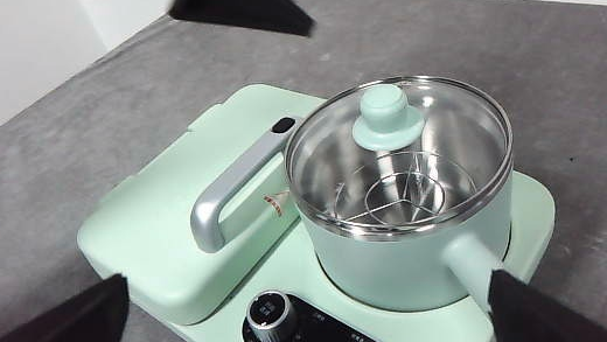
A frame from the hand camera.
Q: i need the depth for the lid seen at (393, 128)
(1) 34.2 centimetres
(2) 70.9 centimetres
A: 1
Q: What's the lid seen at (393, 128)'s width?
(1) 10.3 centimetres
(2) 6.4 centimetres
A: 1
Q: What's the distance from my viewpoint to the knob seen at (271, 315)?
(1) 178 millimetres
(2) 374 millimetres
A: 2
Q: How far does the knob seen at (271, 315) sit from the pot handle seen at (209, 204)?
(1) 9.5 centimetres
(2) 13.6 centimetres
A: 1
